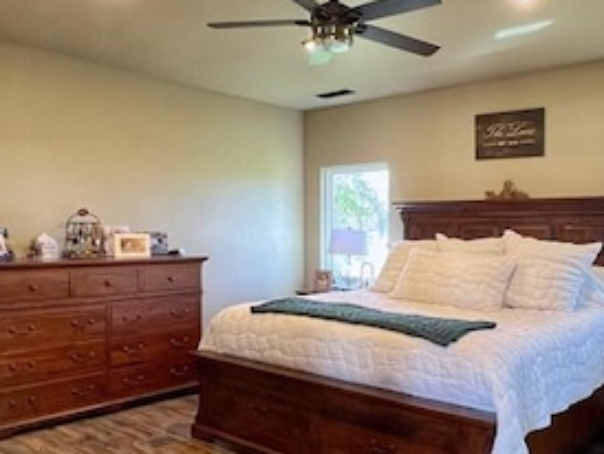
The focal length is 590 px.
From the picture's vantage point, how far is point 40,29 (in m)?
4.26

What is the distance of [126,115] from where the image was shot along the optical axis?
17.1ft

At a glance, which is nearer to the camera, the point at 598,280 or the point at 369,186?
the point at 598,280

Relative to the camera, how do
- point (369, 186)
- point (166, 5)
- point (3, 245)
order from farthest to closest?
point (369, 186), point (3, 245), point (166, 5)

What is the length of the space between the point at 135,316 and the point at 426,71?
3.04 metres

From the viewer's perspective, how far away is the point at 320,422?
3.13 meters

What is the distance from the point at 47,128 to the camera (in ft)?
15.7

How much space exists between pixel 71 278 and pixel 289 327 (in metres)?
1.85

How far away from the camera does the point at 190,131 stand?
5.65 meters

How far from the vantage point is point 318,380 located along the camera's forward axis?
316 centimetres

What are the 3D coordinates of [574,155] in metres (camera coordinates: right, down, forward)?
(2.20, -0.57, 4.49)

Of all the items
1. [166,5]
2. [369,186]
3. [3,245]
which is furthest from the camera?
[369,186]

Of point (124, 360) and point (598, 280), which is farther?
point (124, 360)

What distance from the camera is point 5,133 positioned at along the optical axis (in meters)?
4.60

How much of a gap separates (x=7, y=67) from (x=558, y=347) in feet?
13.7

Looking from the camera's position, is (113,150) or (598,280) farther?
(113,150)

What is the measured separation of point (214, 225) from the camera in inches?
230

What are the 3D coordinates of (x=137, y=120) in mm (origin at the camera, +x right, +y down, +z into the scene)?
(-1334, -889, 5286)

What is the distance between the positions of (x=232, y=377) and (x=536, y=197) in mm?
2825

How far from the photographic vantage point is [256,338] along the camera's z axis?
11.7 feet

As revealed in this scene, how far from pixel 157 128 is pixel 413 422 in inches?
145

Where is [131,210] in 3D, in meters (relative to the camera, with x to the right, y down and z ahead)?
(-1.39, -0.12, 5.25)

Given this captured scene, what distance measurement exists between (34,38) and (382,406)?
3523 millimetres
